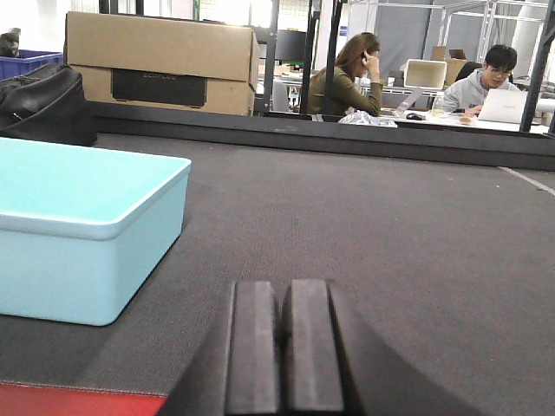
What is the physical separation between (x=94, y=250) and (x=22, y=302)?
8.7 cm

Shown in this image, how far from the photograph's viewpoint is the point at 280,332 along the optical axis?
0.090 m

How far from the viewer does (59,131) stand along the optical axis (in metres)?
0.880

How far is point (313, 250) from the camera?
0.558 m

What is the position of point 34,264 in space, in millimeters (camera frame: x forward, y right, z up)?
(352, -201, -59)

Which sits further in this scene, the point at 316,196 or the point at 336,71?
the point at 336,71

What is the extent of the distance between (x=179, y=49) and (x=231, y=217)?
63.2cm

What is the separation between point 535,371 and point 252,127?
873 mm

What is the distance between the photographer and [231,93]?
1.128 m

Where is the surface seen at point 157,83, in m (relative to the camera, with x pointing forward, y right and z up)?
(1.121, -0.320, 0.285)

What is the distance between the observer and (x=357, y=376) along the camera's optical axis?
0.073 metres

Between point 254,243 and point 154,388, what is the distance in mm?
270

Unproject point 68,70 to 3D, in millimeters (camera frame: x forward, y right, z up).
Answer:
(971, -478, 275)

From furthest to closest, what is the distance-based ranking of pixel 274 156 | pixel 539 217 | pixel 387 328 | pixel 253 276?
pixel 274 156 → pixel 539 217 → pixel 253 276 → pixel 387 328

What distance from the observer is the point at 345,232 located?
62.6 centimetres

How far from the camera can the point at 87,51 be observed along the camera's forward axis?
43.15 inches

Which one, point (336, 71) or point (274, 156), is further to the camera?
point (336, 71)

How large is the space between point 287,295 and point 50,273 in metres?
0.315

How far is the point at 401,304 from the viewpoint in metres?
0.450

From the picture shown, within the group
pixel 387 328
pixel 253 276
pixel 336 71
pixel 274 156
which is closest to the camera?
pixel 387 328

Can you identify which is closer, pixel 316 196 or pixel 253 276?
pixel 253 276

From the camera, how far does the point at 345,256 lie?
1.798ft

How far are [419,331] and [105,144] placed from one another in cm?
86.4
